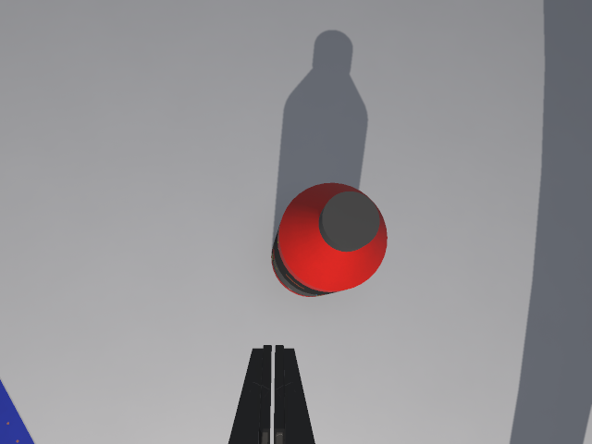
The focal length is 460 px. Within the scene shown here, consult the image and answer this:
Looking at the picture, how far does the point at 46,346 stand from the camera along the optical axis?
36.6 cm

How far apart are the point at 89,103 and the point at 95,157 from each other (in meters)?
0.05

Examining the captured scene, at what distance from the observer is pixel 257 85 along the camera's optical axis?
16.77 inches

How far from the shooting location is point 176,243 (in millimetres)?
391

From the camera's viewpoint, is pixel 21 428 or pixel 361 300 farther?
pixel 21 428

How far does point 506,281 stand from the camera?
0.41 metres

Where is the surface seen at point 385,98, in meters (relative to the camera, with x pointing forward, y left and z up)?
(0.436, -0.084, 0.117)

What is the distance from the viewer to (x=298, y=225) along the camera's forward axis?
26.9 centimetres

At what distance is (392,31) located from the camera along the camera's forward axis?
450 mm

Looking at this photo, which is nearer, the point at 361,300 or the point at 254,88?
the point at 361,300

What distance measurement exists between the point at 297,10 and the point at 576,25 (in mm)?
287

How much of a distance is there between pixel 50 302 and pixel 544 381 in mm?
421

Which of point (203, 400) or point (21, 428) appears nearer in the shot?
point (203, 400)

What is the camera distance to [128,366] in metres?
0.37

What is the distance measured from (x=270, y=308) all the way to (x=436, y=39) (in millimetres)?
305

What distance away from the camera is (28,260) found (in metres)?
0.38

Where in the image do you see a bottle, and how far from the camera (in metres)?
[316, 245], 0.257 metres

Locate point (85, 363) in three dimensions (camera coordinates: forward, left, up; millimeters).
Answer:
(367, 167, -112)
